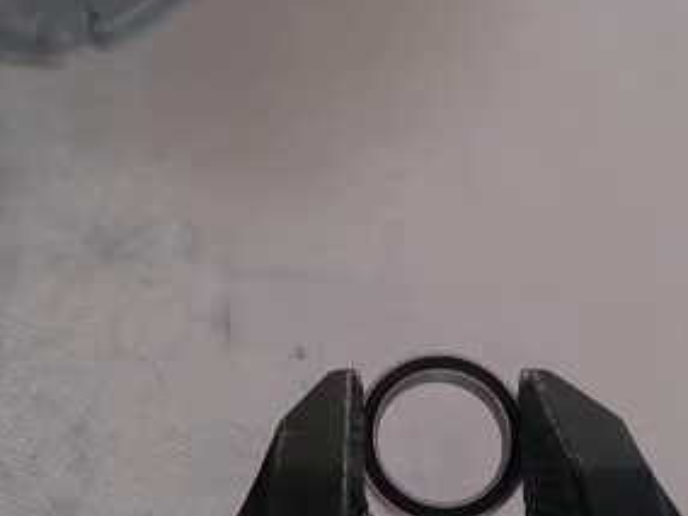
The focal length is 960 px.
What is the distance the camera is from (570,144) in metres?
0.213

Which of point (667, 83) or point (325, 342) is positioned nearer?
point (325, 342)

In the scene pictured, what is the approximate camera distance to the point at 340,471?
0.083 metres

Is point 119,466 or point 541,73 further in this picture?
point 541,73

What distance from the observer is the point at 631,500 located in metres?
0.078

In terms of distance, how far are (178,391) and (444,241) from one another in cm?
6.2

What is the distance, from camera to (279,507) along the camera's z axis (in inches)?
3.06

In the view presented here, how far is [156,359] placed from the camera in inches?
7.02

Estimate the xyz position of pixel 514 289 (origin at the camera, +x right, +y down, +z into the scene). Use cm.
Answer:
(3.4, 0.6, 19.1)

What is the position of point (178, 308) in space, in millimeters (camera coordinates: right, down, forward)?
(-32, 10, 184)

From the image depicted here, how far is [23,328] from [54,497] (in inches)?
1.29

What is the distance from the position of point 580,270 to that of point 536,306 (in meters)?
0.014

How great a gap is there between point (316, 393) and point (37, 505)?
8.7cm

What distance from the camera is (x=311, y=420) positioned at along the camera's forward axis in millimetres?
91

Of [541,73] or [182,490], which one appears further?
[541,73]

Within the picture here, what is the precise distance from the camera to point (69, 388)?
173 millimetres

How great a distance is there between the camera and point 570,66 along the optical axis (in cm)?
22.5

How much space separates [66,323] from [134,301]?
0.013 meters

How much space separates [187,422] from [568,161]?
0.100m

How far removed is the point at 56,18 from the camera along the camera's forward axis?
0.437 ft

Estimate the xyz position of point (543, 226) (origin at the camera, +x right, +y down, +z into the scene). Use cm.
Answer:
(4.2, -0.7, 20.1)
